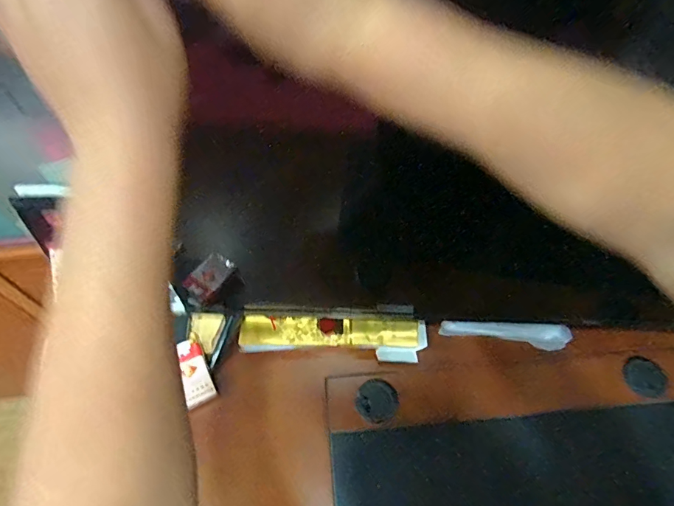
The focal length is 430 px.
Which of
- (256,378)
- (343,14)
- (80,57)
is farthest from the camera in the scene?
(256,378)

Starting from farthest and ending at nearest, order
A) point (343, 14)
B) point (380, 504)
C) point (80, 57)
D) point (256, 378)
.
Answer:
point (256, 378) → point (380, 504) → point (343, 14) → point (80, 57)

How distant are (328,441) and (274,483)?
0.093 m

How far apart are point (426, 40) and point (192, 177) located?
609mm

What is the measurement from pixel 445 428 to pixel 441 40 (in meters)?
0.582

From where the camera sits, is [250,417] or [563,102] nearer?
[563,102]

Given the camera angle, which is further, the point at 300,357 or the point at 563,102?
the point at 300,357

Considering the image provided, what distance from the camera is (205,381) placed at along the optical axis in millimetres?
632

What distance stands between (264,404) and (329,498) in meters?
0.160

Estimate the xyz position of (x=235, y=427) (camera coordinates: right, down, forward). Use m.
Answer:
(-0.149, 0.257, 0.631)

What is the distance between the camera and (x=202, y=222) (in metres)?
0.771

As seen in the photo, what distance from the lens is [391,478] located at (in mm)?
623

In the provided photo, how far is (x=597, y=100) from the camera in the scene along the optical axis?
8.54 inches

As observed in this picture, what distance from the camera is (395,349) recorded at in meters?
0.681

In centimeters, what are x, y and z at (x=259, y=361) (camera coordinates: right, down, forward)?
(-12.4, 17.2, 68.1)

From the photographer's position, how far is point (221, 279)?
0.748 metres

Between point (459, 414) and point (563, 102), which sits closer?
point (563, 102)

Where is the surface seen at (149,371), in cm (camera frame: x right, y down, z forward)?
(-9.2, 5.8, 21.1)

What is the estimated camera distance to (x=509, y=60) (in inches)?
8.90

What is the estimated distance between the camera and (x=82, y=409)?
7.36 inches

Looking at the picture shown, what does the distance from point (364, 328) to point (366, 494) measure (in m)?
0.233

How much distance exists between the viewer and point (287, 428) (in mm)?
644

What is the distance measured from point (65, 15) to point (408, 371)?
2.017 feet
